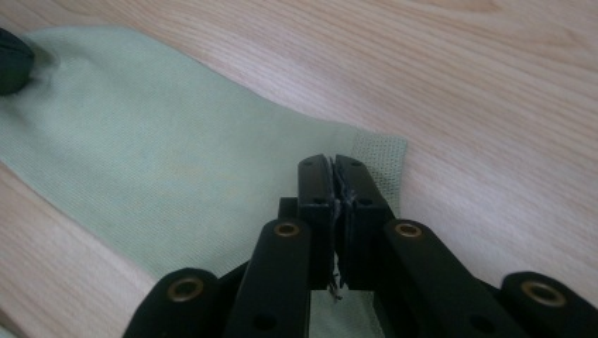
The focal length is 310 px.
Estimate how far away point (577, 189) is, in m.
0.111
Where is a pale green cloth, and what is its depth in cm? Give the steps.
Location: (150, 147)
Edge pixels: (151, 274), (228, 80)
Size in the image = sqrt((228 - 151)**2 + (274 - 80)**2) = 209 px
Physical size ~ 8.2 cm
Depth = focal length * physical size / size in the image = 310 * 8.2 / 209 = 12.2 cm
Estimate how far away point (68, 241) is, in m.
0.115
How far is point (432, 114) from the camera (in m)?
0.121
